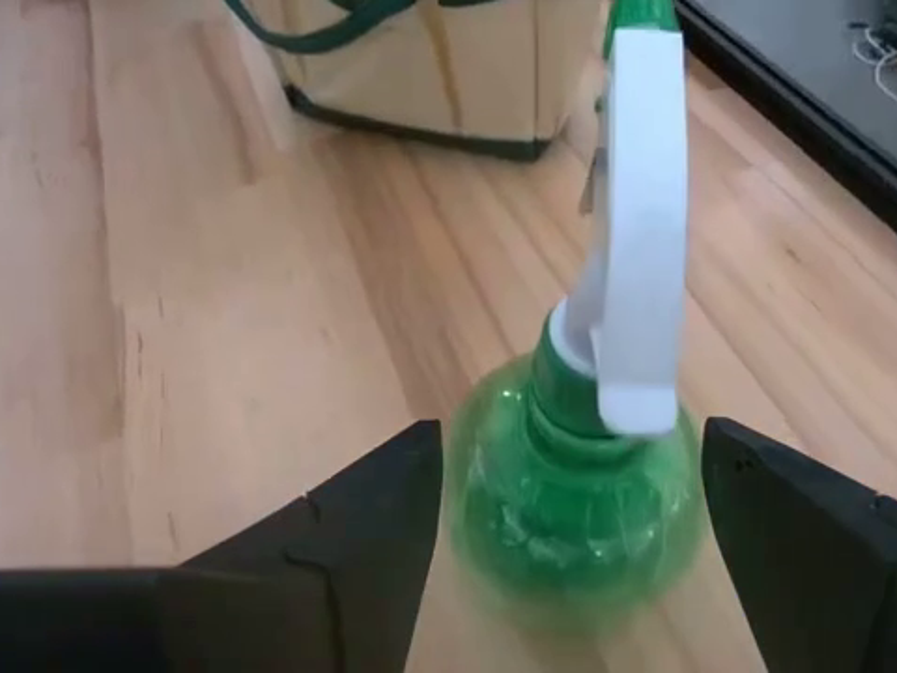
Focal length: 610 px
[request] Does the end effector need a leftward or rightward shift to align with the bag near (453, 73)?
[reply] left
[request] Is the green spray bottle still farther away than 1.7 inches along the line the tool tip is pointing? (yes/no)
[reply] no
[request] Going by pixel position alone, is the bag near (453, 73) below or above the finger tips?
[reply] above
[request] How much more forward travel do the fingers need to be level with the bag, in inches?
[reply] 9.3 inches
